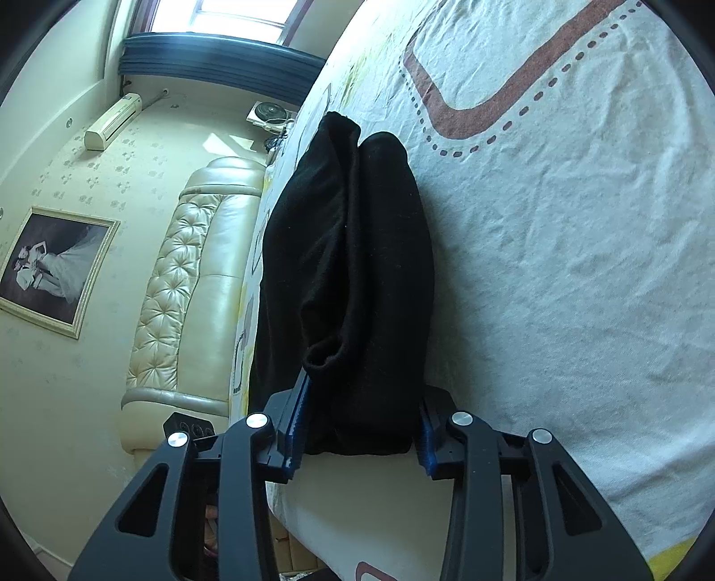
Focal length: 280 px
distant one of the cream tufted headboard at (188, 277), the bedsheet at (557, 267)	the cream tufted headboard
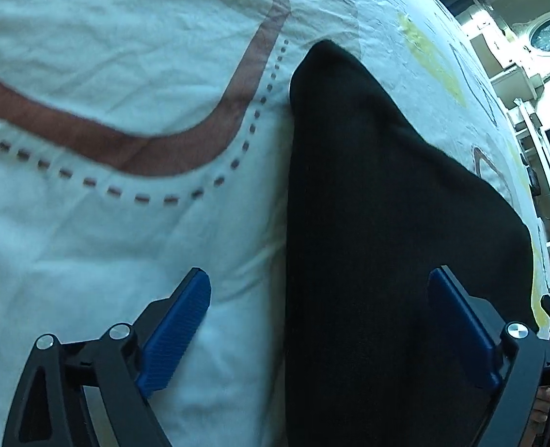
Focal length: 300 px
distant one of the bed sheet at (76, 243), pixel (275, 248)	pixel (275, 248)
